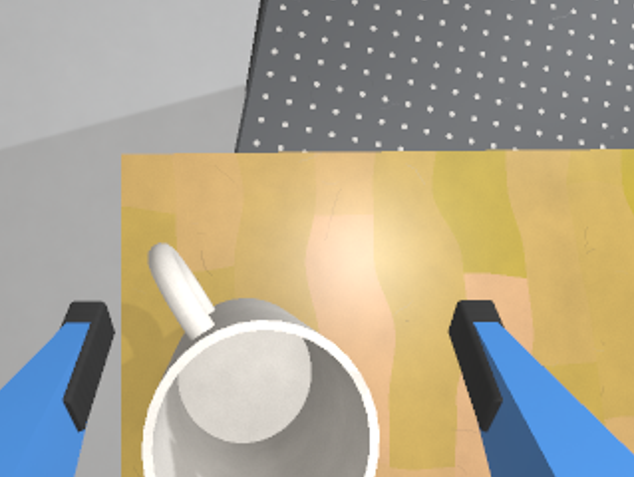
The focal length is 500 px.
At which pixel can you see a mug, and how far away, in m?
(255, 422), 0.253 m

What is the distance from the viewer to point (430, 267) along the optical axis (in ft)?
0.917

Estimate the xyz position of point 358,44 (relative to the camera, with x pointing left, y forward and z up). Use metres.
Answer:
(-0.023, 0.279, 0.110)

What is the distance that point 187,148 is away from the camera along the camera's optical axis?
1086 mm

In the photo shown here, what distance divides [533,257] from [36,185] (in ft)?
3.376

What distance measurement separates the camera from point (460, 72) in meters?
0.290

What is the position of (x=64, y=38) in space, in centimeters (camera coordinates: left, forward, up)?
(56.2, 104.2, 44.5)

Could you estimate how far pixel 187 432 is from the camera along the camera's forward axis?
22.4cm

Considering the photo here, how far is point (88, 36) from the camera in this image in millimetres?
1052

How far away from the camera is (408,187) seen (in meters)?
0.279

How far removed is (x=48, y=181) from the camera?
1023 mm

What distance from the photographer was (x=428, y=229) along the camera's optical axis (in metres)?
0.280
